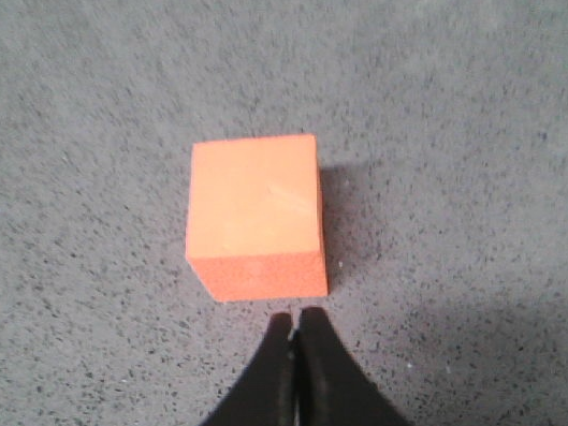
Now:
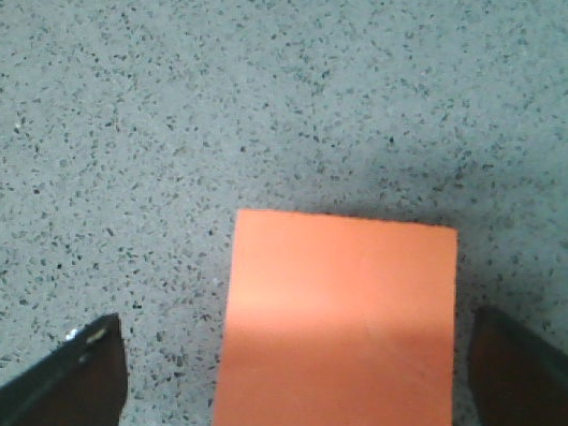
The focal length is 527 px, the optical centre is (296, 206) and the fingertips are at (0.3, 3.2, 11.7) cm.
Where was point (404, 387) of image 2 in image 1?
[290, 210]
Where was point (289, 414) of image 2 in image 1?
[228, 233]
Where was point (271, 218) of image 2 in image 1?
[212, 145]
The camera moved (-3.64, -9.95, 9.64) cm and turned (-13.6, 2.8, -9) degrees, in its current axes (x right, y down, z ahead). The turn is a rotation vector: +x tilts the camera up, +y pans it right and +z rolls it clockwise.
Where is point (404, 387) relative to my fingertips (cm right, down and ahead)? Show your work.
Match in image 1: (290, 210)
Lens distortion: small
Corrected for the turn = (290, 210) rotated by (13.6, -2.8, 9) degrees = (273, 80)
Shift in y = 80 - 387 = -307 px
Pixels from centre = 80 - 206 = -126 px
Depth = (focal length * move down - pixels from centre * move ahead) / shift = (527 * (-9.95) - (-126) * 9.64) / (-307) = (-5243.65 - (-1214.64)) / (-307) = -4029.01 / (-307) = 13.1 cm
Right of the camera = (x - centre x) * depth / focal length = (404 - 296) * 13.1 / 527 = 2.7 cm
Down from the camera = (y - centre y) * depth / focal length = (387 - 206) * 13.1 / 527 = 4.5 cm
Offset = (right, down, depth) - fingertips = (2.7, 4.5, 13.1) - (0.3, 3.2, 11.7) = (2.4, 1.3, 1.4) cm
If I closed now, would that point be between the fingertips? maybe
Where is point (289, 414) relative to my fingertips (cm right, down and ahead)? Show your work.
Match in image 1: (228, 233)
Lens distortion: small
Corrected for the turn = (228, 233) rotated by (13.6, -2.8, 9) degrees = (207, 93)
Shift in y = 93 - 414 = -321 px
Pixels from centre = 93 - 206 = -113 px
Depth = (focal length * move down - pixels from centre * move ahead) / shift = (527 * (-9.95) - (-113) * 9.64) / (-321) = (-5243.65 - (-1089.32)) / (-321) = -4154.33 / (-321) = 12.9 cm
Right of the camera = (x - centre x) * depth / focal length = (289 - 296) * 12.9 / 527 = -0.2 cm
Down from the camera = (y - centre y) * depth / focal length = (414 - 206) * 12.9 / 527 = 5.1 cm
Offset = (right, down, depth) - fingertips = (-0.2, 5.1, 12.9) - (0.3, 3.2, 11.7) = (-0.5, 1.9, 1.2) cm
If I closed now, would that point be between the fingertips? no
